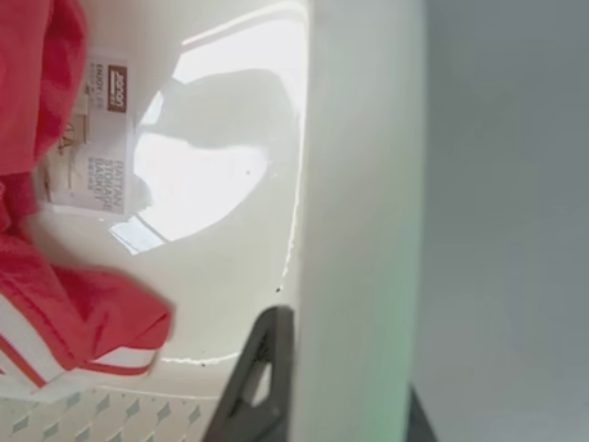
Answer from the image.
Input: Is the spot at (76, 362) nearer to the camera than the spot at (498, 391), or the other way round?
Options: the spot at (76, 362) | the spot at (498, 391)
Output: the spot at (76, 362)
Input: Is the spot at (241, 10) nearer to the camera than the spot at (513, 116), or the other way round?
Options: the spot at (241, 10) | the spot at (513, 116)
Output: the spot at (241, 10)
Input: Is the spot at (258, 85) nearer to the camera than the spot at (471, 382), or the other way round?
Options: the spot at (258, 85) | the spot at (471, 382)
Output: the spot at (258, 85)
Input: Looking at this photo, what's the depth of the spot at (458, 240)?
Options: 1243 millimetres | 402 millimetres | 707 millimetres | 229 millimetres
Output: 402 millimetres
Input: How far apart, point to point, are the spot at (241, 10) and the spot at (258, 85)?
Options: 49 millimetres | 27 millimetres
Output: 27 millimetres
Input: Estimate how far the spot at (498, 391) lies from the spot at (76, 362) in the physical scene.
Options: 284 millimetres | 546 millimetres | 147 millimetres
Output: 284 millimetres
